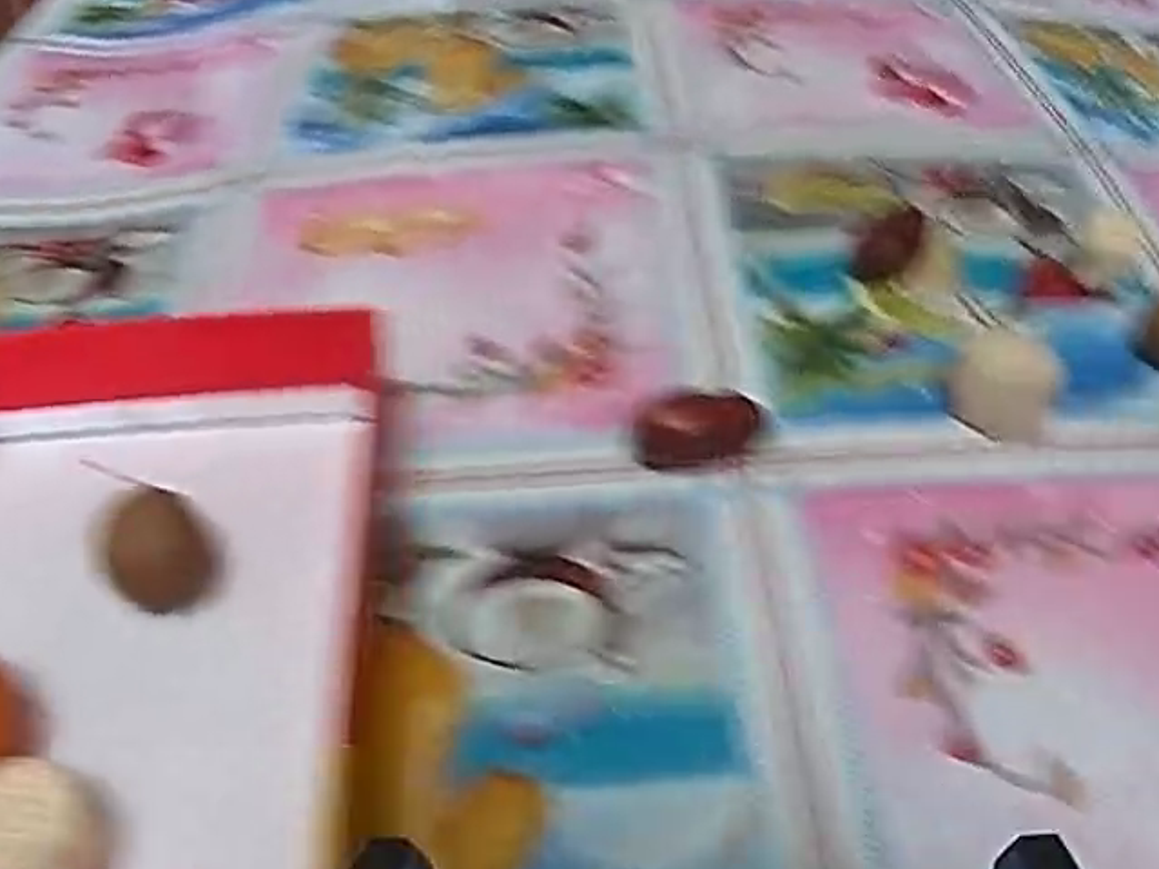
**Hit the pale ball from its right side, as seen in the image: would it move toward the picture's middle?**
yes

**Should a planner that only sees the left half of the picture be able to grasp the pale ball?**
no

